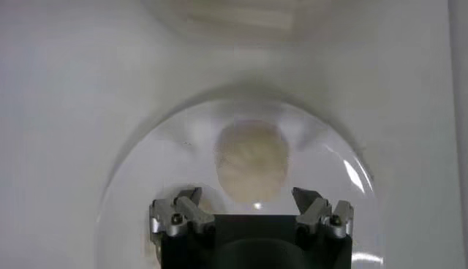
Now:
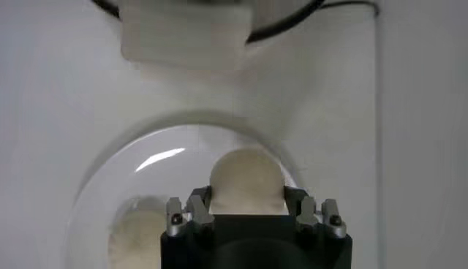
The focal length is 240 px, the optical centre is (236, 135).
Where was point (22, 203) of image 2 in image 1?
[43, 200]
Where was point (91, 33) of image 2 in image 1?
out of view
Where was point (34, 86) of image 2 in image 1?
[49, 64]
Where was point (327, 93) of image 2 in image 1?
[393, 58]
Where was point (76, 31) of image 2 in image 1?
out of view
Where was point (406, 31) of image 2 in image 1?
out of view
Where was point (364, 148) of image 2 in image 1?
[442, 122]
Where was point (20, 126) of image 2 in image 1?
[36, 110]
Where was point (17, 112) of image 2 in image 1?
[32, 94]
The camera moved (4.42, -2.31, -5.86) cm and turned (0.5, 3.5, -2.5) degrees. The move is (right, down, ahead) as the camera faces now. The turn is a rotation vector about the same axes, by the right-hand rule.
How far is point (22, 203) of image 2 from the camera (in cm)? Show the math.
Same point in image 1: (43, 200)
Lens distortion: small
Corrected for the turn = (43, 200) rotated by (-0.5, -3.5, 2.5) degrees = (14, 197)
Shift in x = 14 − 22 = -8 px, too small to triangulate
Depth ≈ 30.6 cm
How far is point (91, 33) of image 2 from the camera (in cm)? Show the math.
Same point in image 1: out of view, so can't triangulate
Depth ≈ 33.1 cm
